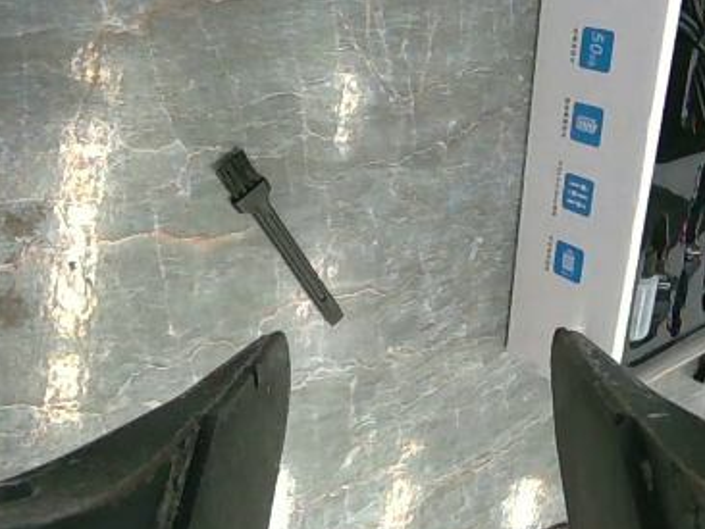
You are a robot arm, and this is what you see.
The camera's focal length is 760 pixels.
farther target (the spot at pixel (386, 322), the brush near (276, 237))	the spot at pixel (386, 322)
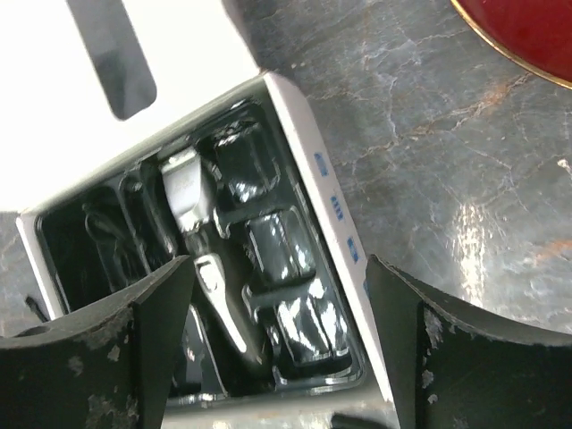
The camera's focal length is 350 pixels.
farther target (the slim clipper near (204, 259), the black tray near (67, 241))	the black tray
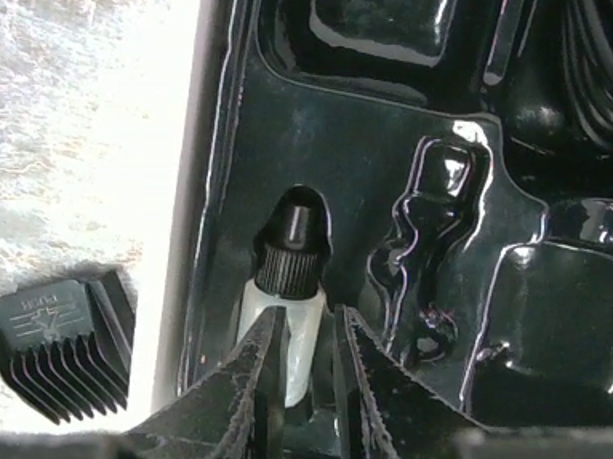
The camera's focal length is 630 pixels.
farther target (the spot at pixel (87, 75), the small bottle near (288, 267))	the spot at pixel (87, 75)
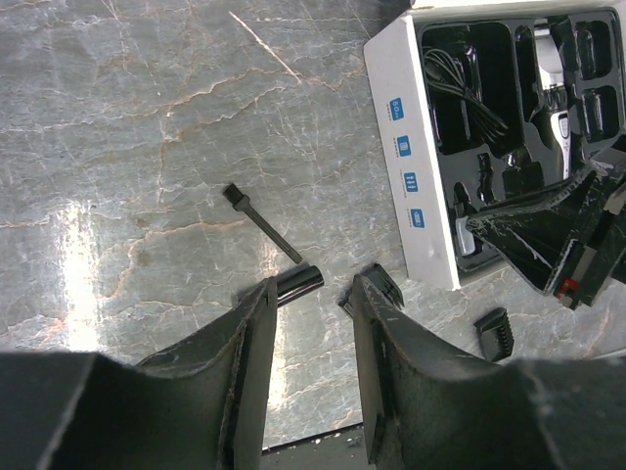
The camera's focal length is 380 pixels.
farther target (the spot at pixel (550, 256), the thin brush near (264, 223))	the thin brush near (264, 223)
